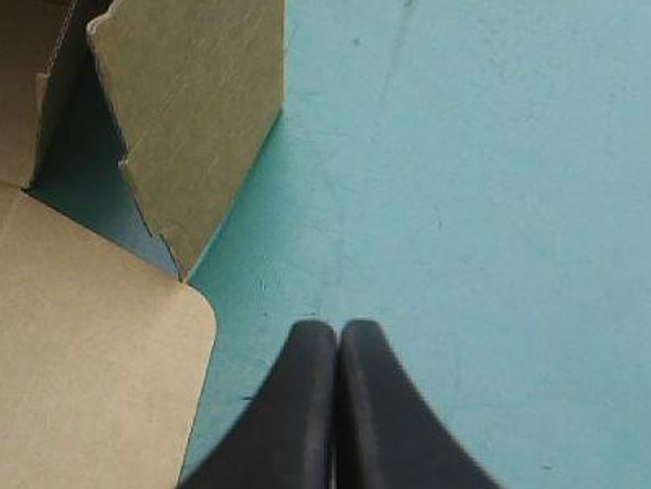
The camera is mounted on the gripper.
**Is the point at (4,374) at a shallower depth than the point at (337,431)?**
No.

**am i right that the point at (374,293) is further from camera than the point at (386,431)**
Yes.

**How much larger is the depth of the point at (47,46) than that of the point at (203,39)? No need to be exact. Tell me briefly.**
Looks like 5 inches.

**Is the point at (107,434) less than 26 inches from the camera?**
Yes.

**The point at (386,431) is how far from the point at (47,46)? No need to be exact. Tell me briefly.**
Roughly 13 inches.

